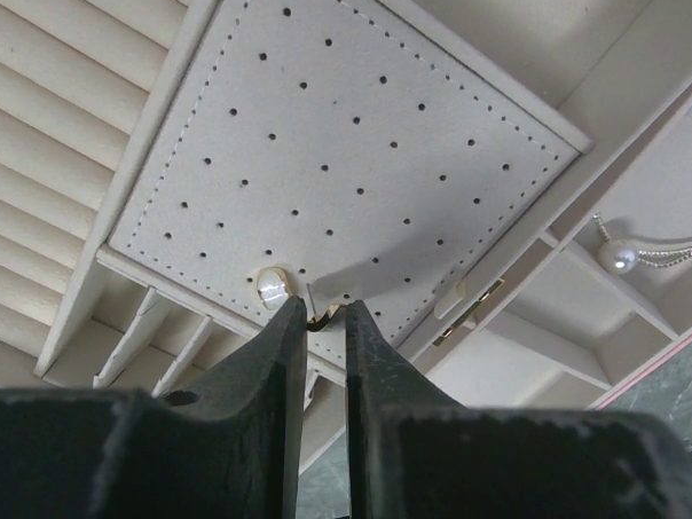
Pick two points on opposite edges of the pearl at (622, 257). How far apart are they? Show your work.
Real size ≈ 1.5 cm
Edges: (598, 257), (637, 257)
Size in the image = 637 − 598 = 39 px
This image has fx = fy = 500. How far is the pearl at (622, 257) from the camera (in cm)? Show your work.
Distance from the camera = focal length × real size / size in the image = 500 × 1.5 / 39 = 19.2 cm
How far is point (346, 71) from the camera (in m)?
0.123
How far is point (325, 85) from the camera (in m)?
0.125
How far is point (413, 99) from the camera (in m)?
0.125
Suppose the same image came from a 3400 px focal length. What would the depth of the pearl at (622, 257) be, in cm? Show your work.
Distance from the camera = focal length × real size / size in the image = 3400 × 1.5 / 39 = 130.8 cm
